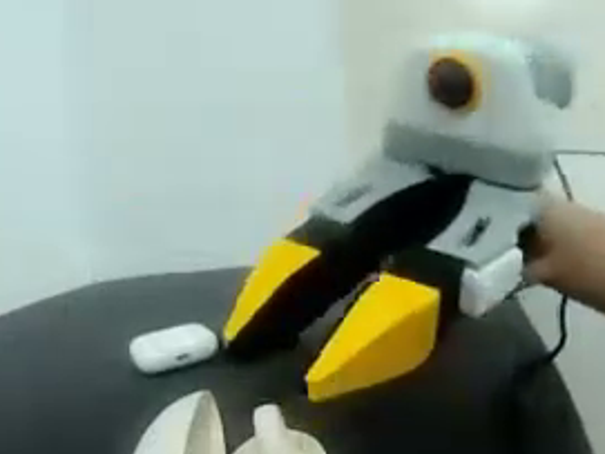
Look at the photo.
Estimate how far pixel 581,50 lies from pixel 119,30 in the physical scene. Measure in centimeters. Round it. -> ~74 centimeters
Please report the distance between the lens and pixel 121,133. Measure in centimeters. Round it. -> ~78 centimeters
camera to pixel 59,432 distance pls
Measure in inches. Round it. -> ~8 inches
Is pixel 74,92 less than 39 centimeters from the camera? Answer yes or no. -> no
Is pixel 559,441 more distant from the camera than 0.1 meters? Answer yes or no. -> yes
